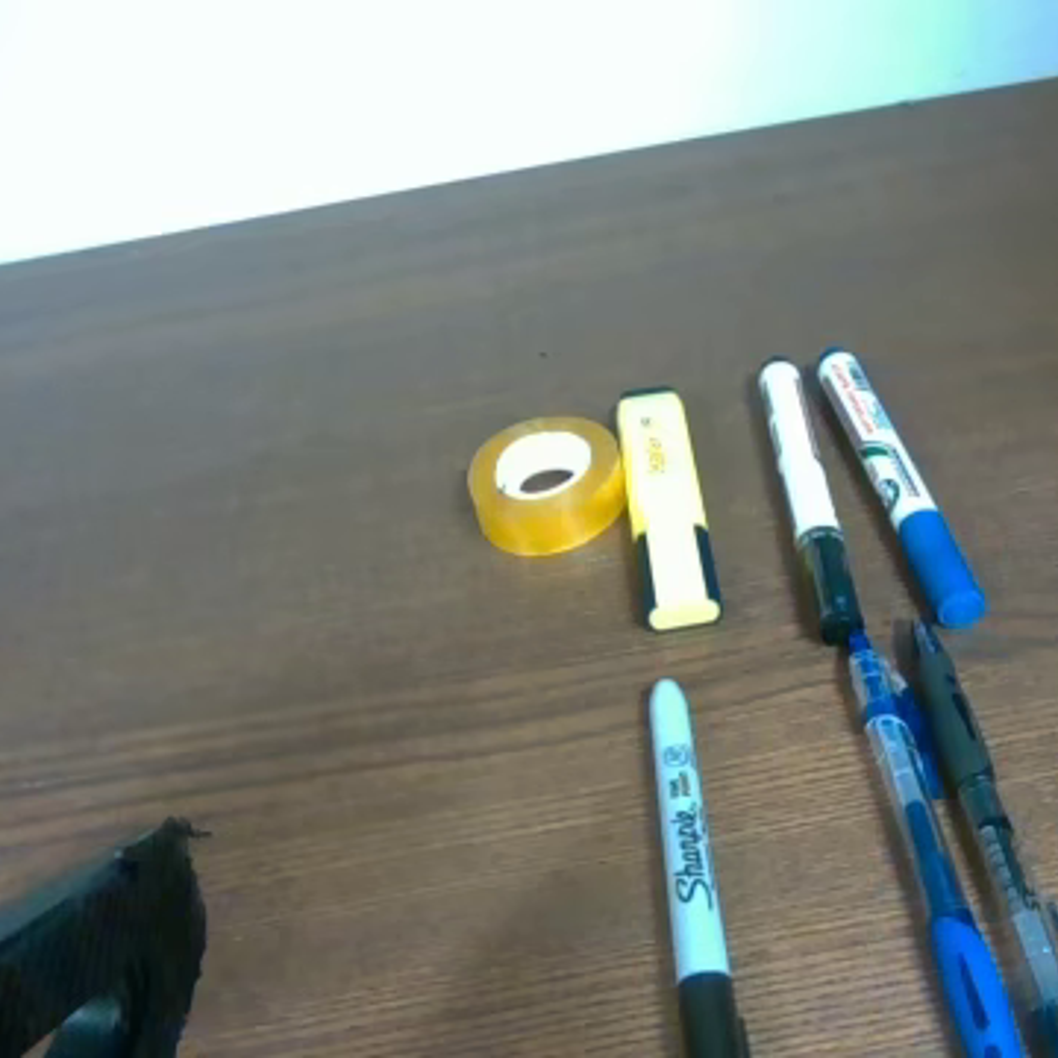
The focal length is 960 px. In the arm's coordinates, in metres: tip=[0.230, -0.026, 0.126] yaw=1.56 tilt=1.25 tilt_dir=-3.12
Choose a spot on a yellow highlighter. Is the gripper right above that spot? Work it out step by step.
Yellow highlighter: at (665, 506)
Spot straight below the gripper: below the picture
Offset right in the picture: about -0.016 m
Offset up in the picture: about 0.194 m
Picture right, in the arm's axes = (cos(yaw), sin(yaw)) = (cos(1.56), sin(1.56)) = (0.011, 1.000)
Picture up, in the arm's axes = (-sin(yaw), cos(yaw)) = (-1.000, 0.011)
Move = offset right * picture right + offset up * picture up = -0.016 * (0.011, 1.000) + 0.194 * (-1.000, 0.011) = (-0.194, -0.014) m
New position = tip + move = (0.230, -0.026) + (-0.194, -0.014) = (0.036, -0.040) m
Length of the move = sqrt((-0.194)^2 + (-0.014)^2) = 0.195 m
Lined up (within 0.02 m)? 0.195 >= 0.02, so no
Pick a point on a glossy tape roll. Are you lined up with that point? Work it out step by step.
Glossy tape roll: at (545, 483)
Spot straight below the gripper: below the picture
Offset right in the picture: about -0.060 m
Offset up in the picture: about 0.216 m
Picture right, in the arm's axes = (cos(yaw), sin(yaw)) = (cos(1.56), sin(1.56)) = (0.011, 1.000)
Picture up, in the arm's axes = (-sin(yaw), cos(yaw)) = (-1.000, 0.011)
Move = offset right * picture right + offset up * picture up = -0.060 * (0.011, 1.000) + 0.216 * (-1.000, 0.011) = (-0.217, -0.058) m
New position = tip + move = (0.230, -0.026) + (-0.217, -0.058) = (0.013, -0.084) m
Length of the move = sqrt((-0.217)^2 + (-0.058)^2) = 0.225 m
Lined up (within 0.02 m)? 0.225 >= 0.02, so no
